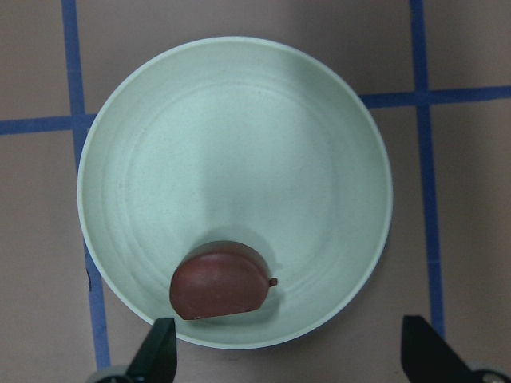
The pale green plate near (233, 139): nearer than 2.4 inches to the end effector's fingertips?
no
